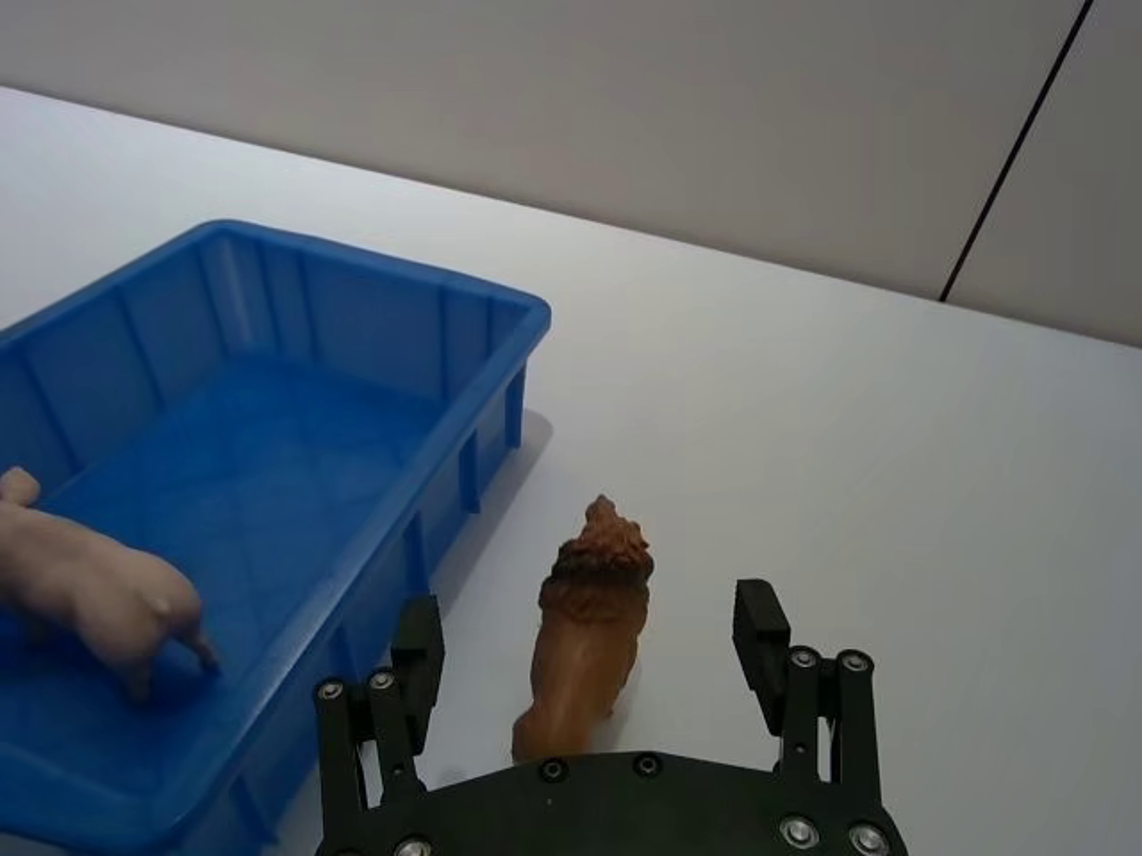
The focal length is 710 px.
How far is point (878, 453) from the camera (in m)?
0.37
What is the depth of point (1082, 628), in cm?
29.6
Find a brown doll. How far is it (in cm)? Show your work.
Pixel: (593, 596)
Edge pixels: (541, 625), (636, 643)
Size in the image = sqrt((636 - 541)**2 + (643 - 625)**2) = 97 px
Actual size ~ 2.9 cm
Depth = focal length * actual size / size in the image = 710 * 2.9 / 97 = 21.2 cm
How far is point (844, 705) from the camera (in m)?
0.14
